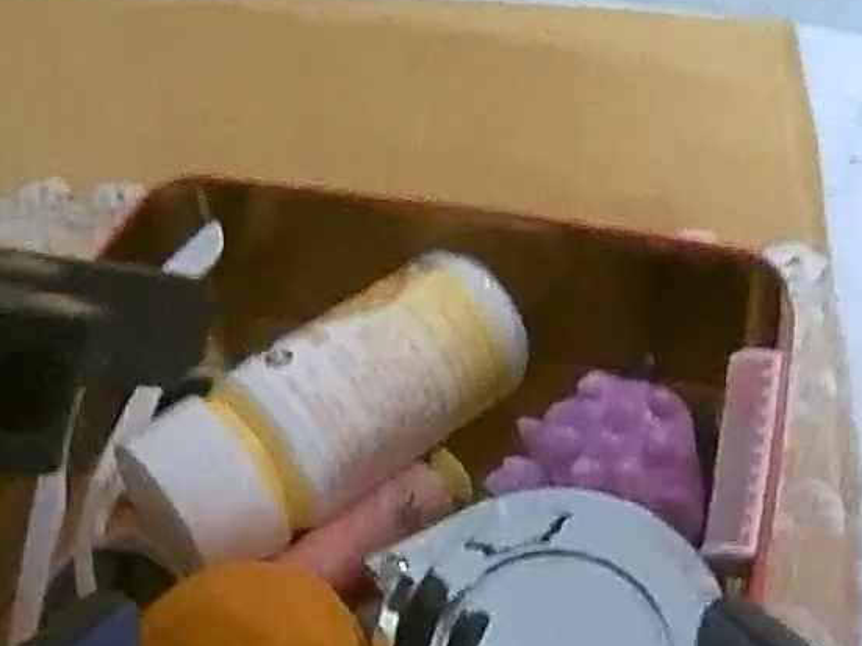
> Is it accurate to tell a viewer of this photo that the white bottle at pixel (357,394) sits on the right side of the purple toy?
no
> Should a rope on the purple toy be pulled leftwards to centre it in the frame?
yes
